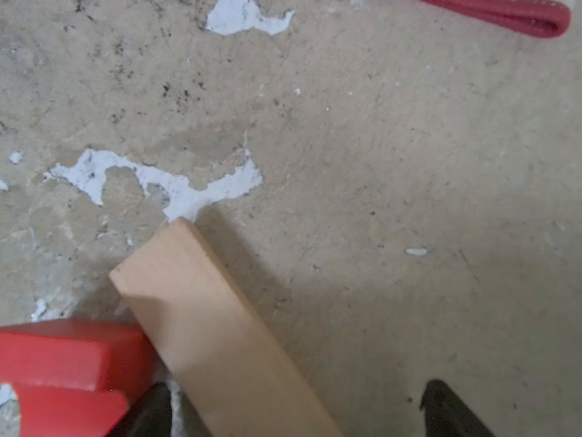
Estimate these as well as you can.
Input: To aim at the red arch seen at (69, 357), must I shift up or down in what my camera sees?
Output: Head up to aim at the red arch seen at (69, 357).
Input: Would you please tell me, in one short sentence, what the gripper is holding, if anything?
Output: The gripper's dark fingers are apart and don't appear to be holding anything firmly.
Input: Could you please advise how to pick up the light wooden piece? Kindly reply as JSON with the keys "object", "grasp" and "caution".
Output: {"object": "light wooden piece", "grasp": "close the fingers across its two long sides", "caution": "avoid knocking the red object beside it"}
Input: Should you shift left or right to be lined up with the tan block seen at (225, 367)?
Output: Going by the photo, left.
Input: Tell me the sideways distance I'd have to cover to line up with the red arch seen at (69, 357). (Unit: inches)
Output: My estimate is 1.9 in to the left.
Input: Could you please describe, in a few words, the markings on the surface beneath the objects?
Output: Irregular white patches and dark specks
